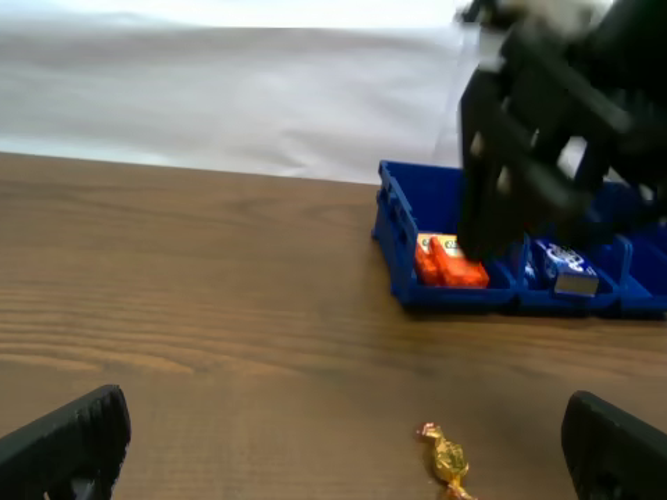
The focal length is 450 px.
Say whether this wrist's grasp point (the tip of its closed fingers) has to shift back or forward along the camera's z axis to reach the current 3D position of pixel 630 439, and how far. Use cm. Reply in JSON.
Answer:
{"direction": "back", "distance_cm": 2.5}

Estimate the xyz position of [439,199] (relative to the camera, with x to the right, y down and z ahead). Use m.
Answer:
(0.115, -0.055, 0.486)

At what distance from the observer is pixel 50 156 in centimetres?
55.7

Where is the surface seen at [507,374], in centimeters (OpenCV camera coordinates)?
(13.6, 9.7, 34.9)

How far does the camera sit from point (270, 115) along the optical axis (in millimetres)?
545

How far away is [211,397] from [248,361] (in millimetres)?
39

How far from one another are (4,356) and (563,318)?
453 mm

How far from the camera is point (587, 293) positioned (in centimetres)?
38.6

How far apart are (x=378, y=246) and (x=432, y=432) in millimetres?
230

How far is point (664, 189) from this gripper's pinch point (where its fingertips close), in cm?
15.8

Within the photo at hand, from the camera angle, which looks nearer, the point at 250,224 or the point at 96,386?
the point at 96,386

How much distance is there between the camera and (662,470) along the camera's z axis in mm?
64

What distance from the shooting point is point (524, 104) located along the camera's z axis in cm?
16.8

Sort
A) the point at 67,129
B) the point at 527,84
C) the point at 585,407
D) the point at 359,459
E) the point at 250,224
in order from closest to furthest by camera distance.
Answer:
the point at 585,407, the point at 527,84, the point at 359,459, the point at 250,224, the point at 67,129

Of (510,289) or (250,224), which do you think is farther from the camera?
(250,224)

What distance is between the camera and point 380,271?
1.455 ft

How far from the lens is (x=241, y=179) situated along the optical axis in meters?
0.57

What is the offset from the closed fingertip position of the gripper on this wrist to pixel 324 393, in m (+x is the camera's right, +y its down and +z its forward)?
(-0.007, 0.062, 0.211)

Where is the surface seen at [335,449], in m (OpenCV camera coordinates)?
(0.001, 0.121, 0.273)

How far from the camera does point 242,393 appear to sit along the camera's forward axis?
298 mm

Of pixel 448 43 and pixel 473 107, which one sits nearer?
pixel 473 107

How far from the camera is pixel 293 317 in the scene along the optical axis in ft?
1.21

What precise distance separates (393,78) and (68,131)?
39.5cm

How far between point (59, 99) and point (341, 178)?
347 millimetres

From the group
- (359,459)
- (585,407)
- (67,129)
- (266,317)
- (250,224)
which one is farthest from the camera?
(67,129)

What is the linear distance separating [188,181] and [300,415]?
35.7 centimetres

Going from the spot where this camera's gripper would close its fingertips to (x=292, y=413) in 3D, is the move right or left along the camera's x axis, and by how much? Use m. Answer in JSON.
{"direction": "left", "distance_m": 0.027}
